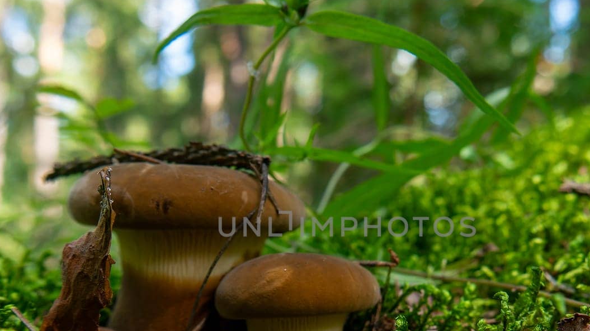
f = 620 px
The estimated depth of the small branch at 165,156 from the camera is 16.4 centimetres.
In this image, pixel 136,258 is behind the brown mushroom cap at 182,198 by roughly 2.3 centimetres.
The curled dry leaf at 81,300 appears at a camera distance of 13.1 centimetres.
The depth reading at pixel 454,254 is 21.3 centimetres.
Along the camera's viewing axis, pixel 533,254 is 19.6 centimetres out.
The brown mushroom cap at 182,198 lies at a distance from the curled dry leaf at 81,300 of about 3.2 centimetres.
